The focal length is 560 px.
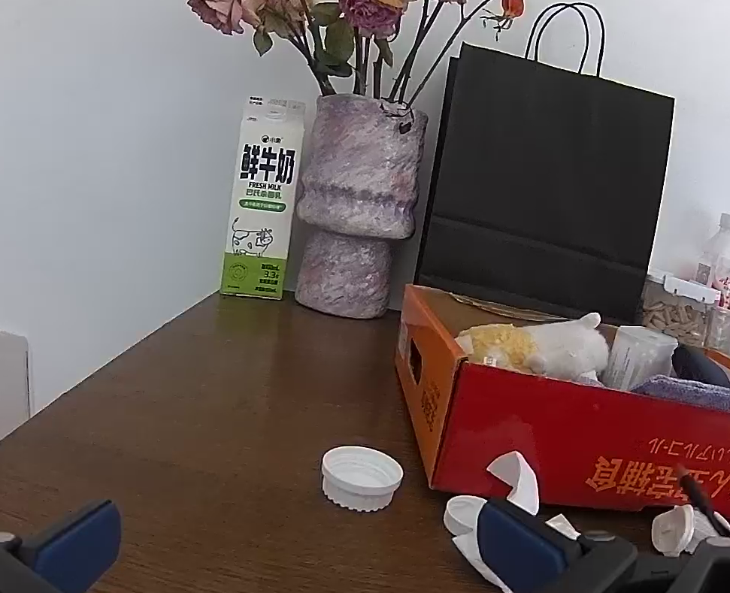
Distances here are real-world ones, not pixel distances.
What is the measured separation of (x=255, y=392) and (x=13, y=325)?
63.6cm

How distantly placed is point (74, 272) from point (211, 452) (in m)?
0.60

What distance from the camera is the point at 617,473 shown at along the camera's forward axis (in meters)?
0.27

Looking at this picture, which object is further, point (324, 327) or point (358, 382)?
point (324, 327)

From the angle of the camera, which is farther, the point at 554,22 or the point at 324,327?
the point at 554,22

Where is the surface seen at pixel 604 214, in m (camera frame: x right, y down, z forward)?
(0.264, -0.095, 0.578)

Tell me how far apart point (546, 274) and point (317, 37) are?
354 millimetres

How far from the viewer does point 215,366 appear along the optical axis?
41.5 centimetres

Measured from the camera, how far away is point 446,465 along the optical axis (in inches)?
10.70

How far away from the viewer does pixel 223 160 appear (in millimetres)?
712

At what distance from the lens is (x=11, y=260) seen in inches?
29.98

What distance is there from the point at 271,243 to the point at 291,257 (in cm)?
4.4

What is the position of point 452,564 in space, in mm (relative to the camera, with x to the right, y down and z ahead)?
(42, 119, 231)

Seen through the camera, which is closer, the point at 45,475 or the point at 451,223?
the point at 45,475

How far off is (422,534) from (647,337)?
267mm

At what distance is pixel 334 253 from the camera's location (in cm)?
61.5

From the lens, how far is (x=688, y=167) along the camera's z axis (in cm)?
66.4

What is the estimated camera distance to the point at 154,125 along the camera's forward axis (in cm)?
70.9

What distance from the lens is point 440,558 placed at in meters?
0.23

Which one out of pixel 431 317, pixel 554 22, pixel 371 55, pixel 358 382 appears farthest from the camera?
pixel 554 22

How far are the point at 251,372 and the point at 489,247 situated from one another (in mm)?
306

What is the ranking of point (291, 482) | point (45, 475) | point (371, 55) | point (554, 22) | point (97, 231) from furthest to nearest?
point (97, 231)
point (554, 22)
point (371, 55)
point (291, 482)
point (45, 475)

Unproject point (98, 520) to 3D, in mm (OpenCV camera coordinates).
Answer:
(-59, 49, 107)
